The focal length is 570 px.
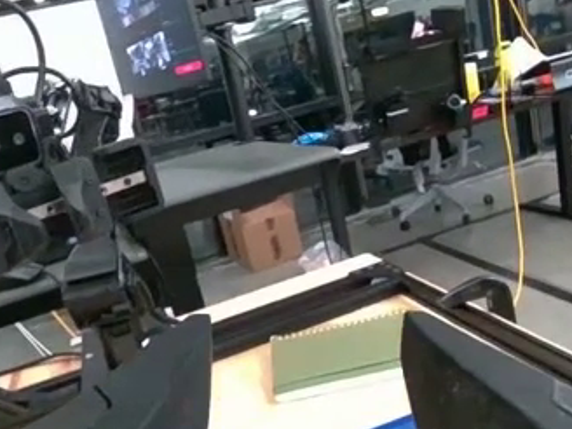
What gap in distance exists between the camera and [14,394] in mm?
642

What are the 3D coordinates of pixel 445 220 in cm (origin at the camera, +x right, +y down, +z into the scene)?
(99.4, 4.3, 362.0)

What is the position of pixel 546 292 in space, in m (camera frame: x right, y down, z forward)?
(1.133, 0.342, 2.516)

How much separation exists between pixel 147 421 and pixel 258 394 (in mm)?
558

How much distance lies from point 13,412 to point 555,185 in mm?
3717

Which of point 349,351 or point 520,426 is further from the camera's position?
point 349,351

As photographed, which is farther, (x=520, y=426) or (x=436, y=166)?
(x=436, y=166)

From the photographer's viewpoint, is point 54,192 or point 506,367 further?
point 54,192

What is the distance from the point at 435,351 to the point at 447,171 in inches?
147.51

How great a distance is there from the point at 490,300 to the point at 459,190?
329.1 centimetres

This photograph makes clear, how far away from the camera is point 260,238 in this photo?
137.16 inches

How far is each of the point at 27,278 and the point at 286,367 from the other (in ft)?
1.872

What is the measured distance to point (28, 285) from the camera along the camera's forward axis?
96.0cm

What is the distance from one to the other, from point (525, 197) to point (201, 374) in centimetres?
385.6

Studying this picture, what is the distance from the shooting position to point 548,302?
7.964 feet

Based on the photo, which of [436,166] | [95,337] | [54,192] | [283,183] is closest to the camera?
[54,192]

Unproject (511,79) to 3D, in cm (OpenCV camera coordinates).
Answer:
(109.8, -65.6, 285.4)

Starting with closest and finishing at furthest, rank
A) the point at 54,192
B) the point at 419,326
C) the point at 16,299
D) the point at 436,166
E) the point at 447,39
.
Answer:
1. the point at 419,326
2. the point at 54,192
3. the point at 16,299
4. the point at 447,39
5. the point at 436,166

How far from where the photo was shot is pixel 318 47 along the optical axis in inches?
149.28

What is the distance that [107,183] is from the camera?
16.04 inches

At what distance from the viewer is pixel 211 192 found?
3.474 feet

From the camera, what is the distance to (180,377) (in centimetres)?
7.7

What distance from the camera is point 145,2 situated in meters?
1.256
